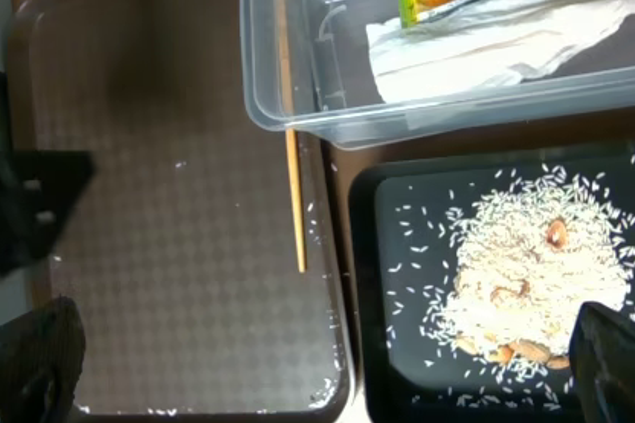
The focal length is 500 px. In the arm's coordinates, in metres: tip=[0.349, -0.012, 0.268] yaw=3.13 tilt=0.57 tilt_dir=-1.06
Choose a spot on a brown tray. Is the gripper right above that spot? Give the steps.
Brown tray: pixel (219, 333)
Going straight down, the gripper lands at: (438, 234)
Error right in the picture ≈ -0.175 m
Error up in the picture ≈ -0.088 m
Picture right, in the arm's axes = (cos(yaw), sin(yaw)) = (cos(3.13), sin(3.13)) = (-1.000, 0.012)
Picture up, in the arm's axes = (-sin(yaw), cos(yaw)) = (-0.012, -1.000)
Move = error right × picture right + error up × picture up = -0.175 × (-1.000, 0.012) + (-0.088) × (-0.012, -1.000) = (0.176, 0.086) m
Goal = tip + move = (0.349, -0.012) + (0.176, 0.086) = (0.525, 0.074) m
Length of the move = √(0.176² + 0.086²) = 0.196 m
Lined up (within 0.02 m)? 0.196 ≥ 0.02, so no
